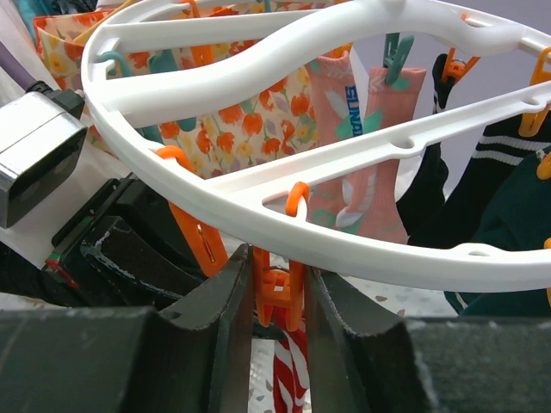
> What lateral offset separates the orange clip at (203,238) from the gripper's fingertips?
3.1 centimeters left.
